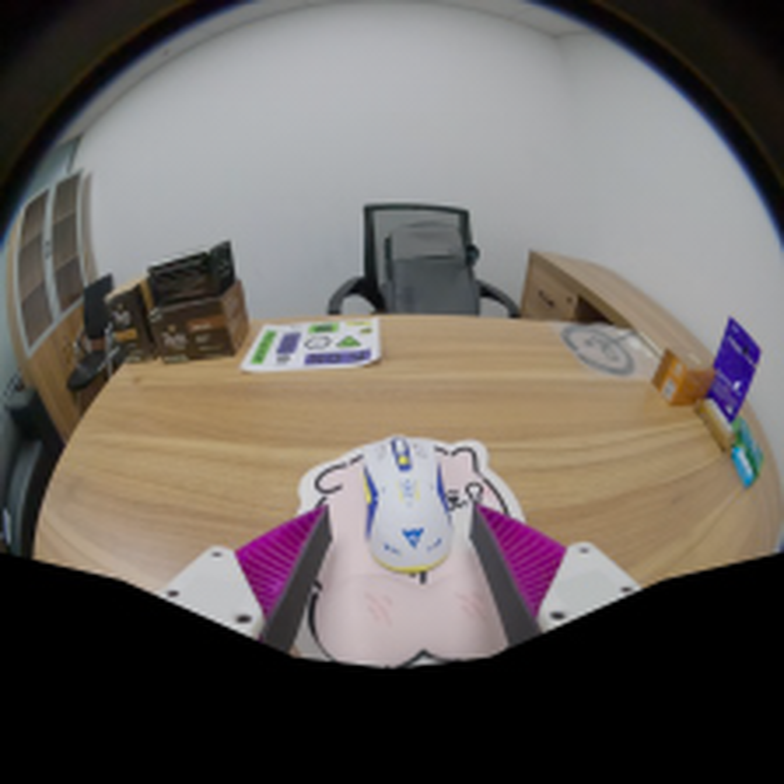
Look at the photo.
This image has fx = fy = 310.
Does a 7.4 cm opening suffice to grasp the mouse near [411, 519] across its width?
Yes

